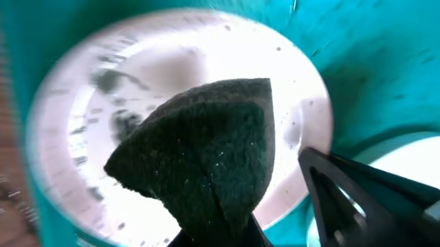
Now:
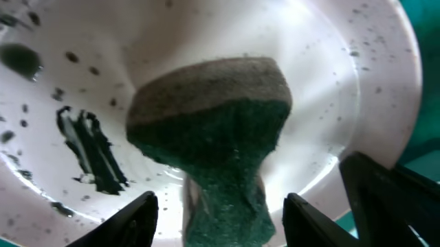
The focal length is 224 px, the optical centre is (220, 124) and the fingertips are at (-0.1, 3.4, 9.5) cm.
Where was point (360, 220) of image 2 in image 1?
[313, 196]
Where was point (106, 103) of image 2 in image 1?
[145, 108]
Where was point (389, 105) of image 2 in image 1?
[318, 111]
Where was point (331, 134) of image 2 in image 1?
[290, 135]
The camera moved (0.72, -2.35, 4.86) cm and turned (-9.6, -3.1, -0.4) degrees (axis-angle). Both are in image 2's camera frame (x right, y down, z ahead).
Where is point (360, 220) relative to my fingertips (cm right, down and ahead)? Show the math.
Match in image 1: (313, 196)
Lens distortion: small
Without the rotation = (313, 196) rotated by (9.6, 3.1, 0.4) degrees = (323, 158)
Parallax in y = 158 − 220 = -62 px
Pixels from centre = 158 − 124 = 34 px
Depth = (focal length × move down − pixels from centre × move ahead) / parallax = (224 × (-2.35) − 34 × 4.86) / (-62) = (-526.4 − 165.24) / (-62) = -691.64 / (-62) = 11.2 cm
Right of the camera = (x − centre x) × depth / focal length = (360 − 220) × 11.2 / 224 = 7.0 cm
Down from the camera = (y − centre y) × depth / focal length = (220 − 124) × 11.2 / 224 = 4.8 cm
Offset = (right, down, depth) − fingertips = (7.0, 4.8, 11.2) − (-0.1, 3.4, 9.5) = (7.1, 1.4, 1.7) cm
Between the fingers? no
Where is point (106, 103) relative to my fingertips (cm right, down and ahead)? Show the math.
Match in image 1: (145, 108)
Lens distortion: small
Without the rotation = (145, 108) rotated by (9.6, 3.1, 0.4) degrees = (157, 70)
Parallax in x = 157 − 106 = 51 px
Pixels from centre = 157 − 220 = -63 px
Depth = (focal length × move right − pixels from centre × move ahead) / parallax = (224 × 0.72 − (-63) × 4.86) / 51 = (161.28 − (-306.18)) / 51 = 467.46 / 51 = 9.2 cm
Right of the camera = (x − centre x) × depth / focal length = (106 − 220) × 9.2 / 224 = -4.7 cm
Down from the camera = (y − centre y) × depth / focal length = (103 − 124) × 9.2 / 224 = -0.9 cm
Offset = (right, down, depth) − fingertips = (-4.7, -0.9, 9.2) − (-0.1, 3.4, 9.5) = (-4.6, -4.3, -0.3) cm
Between the fingers? no
